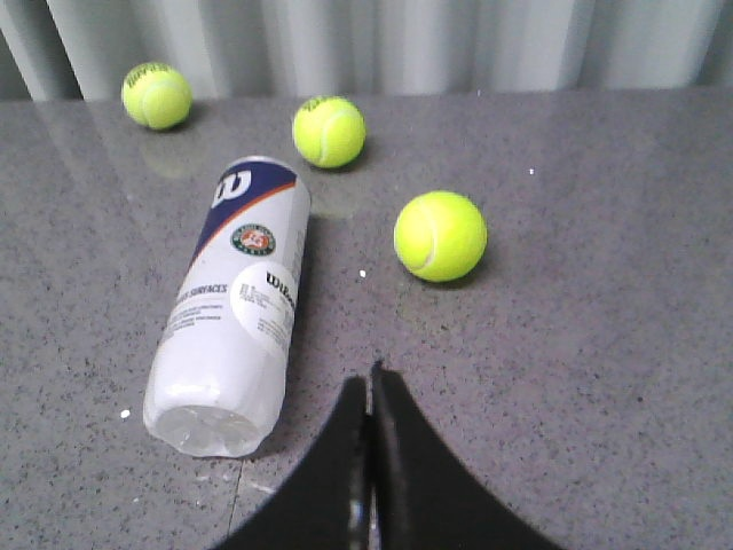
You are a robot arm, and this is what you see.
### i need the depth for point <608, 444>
roughly 32.5 cm

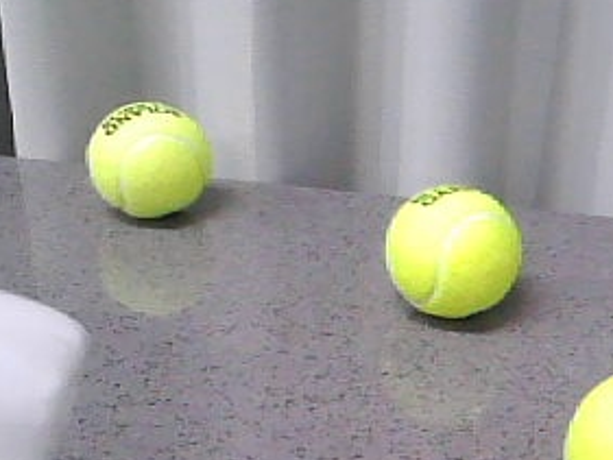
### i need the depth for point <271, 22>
roughly 65.5 cm

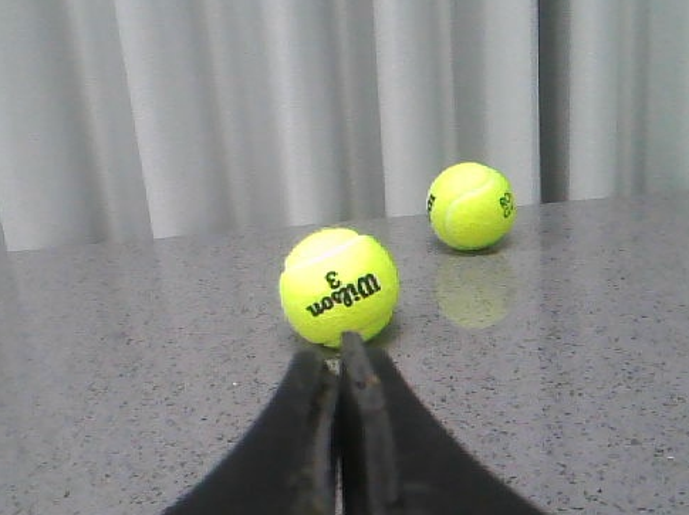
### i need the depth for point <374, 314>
roughly 37.8 cm

